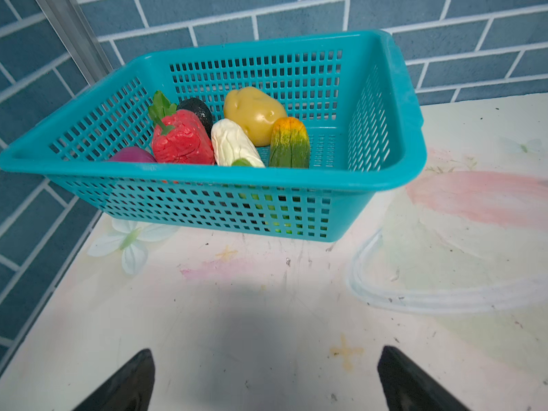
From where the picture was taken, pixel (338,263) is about 21.6 cm away.
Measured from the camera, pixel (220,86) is 38.0 cm away.
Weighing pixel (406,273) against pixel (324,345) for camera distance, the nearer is pixel (324,345).
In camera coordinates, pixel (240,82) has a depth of 36.2 cm.
